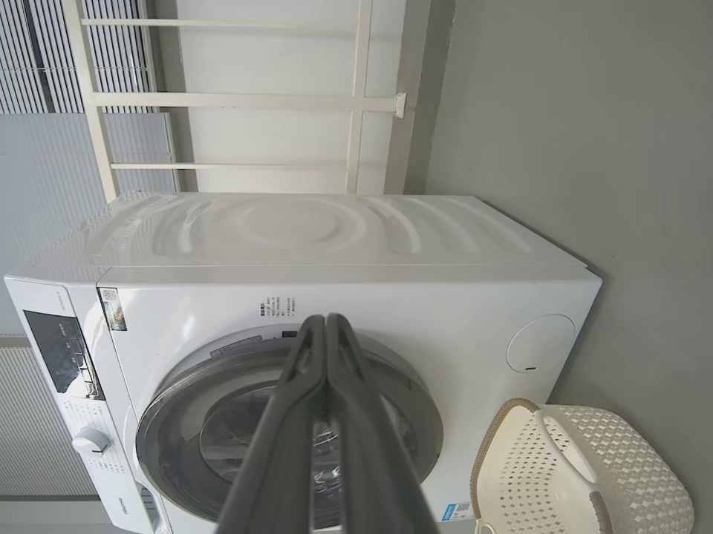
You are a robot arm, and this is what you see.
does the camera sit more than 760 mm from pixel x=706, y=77 no
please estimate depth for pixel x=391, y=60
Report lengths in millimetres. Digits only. 1106
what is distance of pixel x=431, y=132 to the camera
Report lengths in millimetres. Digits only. 1103
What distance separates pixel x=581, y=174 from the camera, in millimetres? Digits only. 574
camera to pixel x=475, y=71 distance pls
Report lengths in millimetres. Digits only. 887
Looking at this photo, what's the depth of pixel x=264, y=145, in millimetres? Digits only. 1130
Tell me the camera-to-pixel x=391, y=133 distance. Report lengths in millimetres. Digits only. 1220
